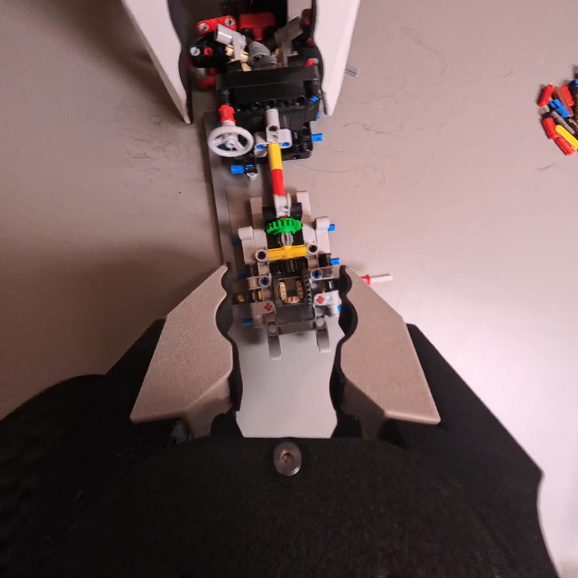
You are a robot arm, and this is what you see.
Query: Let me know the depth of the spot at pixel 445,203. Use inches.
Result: 7.2 inches
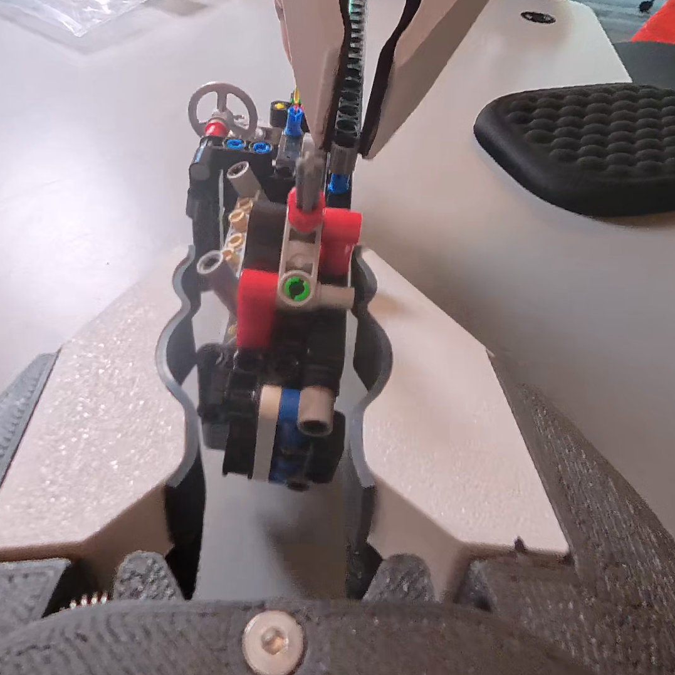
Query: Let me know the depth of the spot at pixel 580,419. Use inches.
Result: 8.7 inches
